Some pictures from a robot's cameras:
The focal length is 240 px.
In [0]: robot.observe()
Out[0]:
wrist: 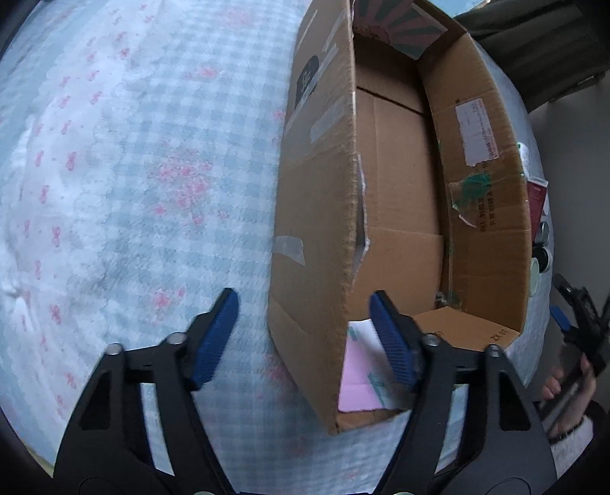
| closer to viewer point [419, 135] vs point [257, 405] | Point [257, 405] |
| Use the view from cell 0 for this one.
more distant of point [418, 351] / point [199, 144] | Point [199, 144] |
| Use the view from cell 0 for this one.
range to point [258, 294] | 5.8 inches |
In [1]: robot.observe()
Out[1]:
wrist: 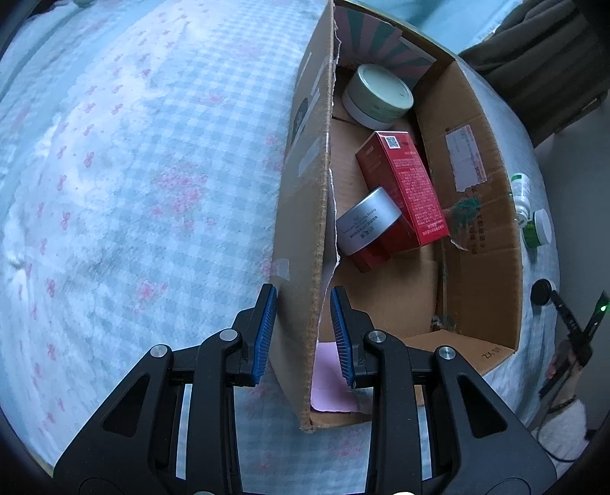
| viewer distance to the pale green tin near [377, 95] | 7.2 inches |
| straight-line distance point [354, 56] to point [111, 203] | 11.1 inches |
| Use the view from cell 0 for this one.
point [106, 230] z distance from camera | 4.4 inches |
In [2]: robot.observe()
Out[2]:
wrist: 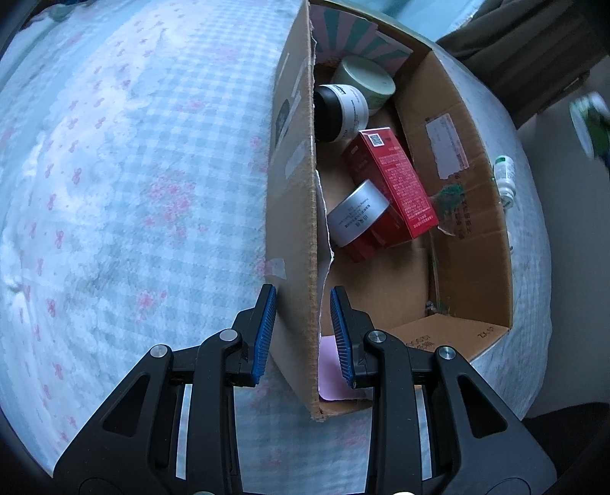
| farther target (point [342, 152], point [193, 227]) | Point [342, 152] |
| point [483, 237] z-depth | 6.4 inches |
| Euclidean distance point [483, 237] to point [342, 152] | 6.1 inches |
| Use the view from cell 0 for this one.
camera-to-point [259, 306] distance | 5.8 inches |
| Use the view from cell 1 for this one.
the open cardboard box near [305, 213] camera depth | 4.2 inches |
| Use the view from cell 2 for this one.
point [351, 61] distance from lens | 7.8 inches |
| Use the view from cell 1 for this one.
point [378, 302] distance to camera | 7.2 inches |
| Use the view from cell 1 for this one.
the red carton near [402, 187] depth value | 6.2 inches |
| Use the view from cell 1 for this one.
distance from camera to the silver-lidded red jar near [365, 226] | 5.9 inches |
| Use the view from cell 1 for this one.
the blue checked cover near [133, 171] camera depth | 6.0 inches |
